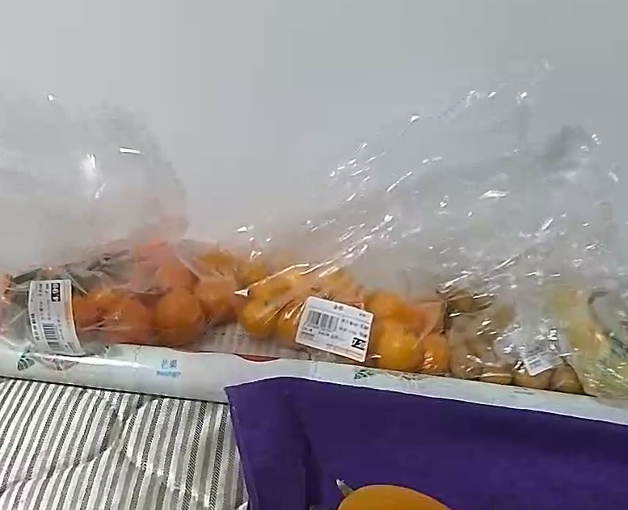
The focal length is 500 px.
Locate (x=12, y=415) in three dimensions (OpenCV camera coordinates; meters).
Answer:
(-0.221, 0.093, 0.295)

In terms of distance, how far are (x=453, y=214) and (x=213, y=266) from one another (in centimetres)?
19.7

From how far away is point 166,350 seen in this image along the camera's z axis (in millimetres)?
321

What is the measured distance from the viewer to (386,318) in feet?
1.21

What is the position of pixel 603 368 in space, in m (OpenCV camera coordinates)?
(0.221, 0.078, 0.327)

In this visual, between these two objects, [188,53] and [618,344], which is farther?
[188,53]

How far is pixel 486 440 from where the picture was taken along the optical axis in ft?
0.95

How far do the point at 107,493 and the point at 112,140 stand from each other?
19.4cm

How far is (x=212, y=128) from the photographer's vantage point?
0.40 meters

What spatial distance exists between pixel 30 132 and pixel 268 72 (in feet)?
0.73

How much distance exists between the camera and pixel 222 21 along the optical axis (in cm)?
36.3

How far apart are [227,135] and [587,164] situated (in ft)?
1.01

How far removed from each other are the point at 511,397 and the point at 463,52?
0.899 feet

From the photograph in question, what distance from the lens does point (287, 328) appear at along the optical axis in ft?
1.23

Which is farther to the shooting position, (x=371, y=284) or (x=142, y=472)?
(x=371, y=284)

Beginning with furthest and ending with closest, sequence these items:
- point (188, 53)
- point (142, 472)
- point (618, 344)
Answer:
point (188, 53) > point (618, 344) > point (142, 472)

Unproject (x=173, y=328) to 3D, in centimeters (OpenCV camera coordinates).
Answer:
(-10.6, 5.0, 36.1)

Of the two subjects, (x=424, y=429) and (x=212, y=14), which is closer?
(x=424, y=429)

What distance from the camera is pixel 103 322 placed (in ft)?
1.10

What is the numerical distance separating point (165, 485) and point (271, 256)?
188 mm

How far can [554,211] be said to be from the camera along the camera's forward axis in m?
0.38

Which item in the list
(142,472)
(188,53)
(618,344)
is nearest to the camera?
(142,472)

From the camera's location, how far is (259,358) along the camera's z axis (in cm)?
32.2
